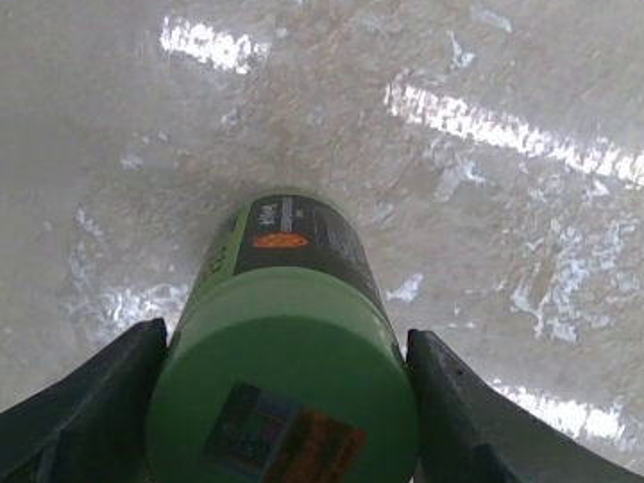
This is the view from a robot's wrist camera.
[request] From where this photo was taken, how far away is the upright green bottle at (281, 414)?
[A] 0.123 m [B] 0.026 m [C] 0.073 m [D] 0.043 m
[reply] A
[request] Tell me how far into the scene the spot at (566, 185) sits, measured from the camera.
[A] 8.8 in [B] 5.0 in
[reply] A
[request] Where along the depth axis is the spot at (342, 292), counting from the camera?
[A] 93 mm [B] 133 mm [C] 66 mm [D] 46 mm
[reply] B
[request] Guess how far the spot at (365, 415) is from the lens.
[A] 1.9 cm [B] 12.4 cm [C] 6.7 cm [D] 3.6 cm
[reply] B
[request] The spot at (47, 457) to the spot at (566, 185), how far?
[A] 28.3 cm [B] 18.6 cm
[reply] B
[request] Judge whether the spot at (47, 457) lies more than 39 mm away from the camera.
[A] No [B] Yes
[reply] B
